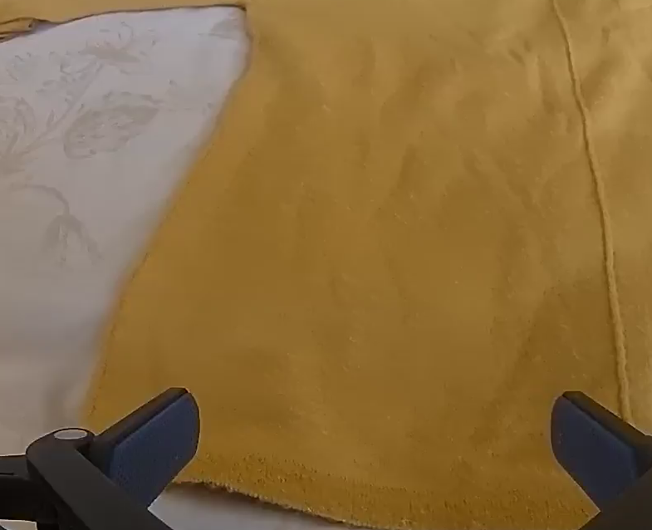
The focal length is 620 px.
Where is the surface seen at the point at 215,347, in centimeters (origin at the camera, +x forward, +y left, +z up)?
(23.6, 4.3, -3.2)

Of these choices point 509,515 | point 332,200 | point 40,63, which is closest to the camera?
point 509,515

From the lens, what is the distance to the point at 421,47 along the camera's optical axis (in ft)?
1.124

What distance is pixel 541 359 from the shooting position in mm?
223

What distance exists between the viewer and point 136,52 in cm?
36.6

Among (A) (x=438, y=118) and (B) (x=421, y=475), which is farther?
(A) (x=438, y=118)

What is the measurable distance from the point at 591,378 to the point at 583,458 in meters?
0.110

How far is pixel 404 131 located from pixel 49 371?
0.649 ft

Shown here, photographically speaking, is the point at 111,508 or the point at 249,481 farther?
the point at 249,481

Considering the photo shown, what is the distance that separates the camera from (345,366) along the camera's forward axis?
9.01 inches

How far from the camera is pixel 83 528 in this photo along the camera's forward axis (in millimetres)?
74

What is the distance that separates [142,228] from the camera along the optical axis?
27.6 centimetres

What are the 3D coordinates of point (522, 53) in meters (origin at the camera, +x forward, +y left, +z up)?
(0.334, -0.113, 0.123)

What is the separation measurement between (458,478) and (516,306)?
2.92 inches

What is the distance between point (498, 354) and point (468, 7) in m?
0.248

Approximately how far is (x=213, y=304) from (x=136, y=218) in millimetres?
66

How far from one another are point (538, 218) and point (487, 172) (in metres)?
0.034

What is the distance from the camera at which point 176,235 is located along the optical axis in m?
0.272

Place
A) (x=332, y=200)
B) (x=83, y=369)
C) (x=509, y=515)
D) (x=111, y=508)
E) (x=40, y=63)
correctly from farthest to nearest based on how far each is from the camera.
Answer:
(x=40, y=63) → (x=332, y=200) → (x=83, y=369) → (x=509, y=515) → (x=111, y=508)

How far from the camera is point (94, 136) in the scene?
0.319 metres

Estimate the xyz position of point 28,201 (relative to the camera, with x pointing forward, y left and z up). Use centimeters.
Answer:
(29.4, 15.4, 3.2)

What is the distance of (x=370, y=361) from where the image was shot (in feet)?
0.753
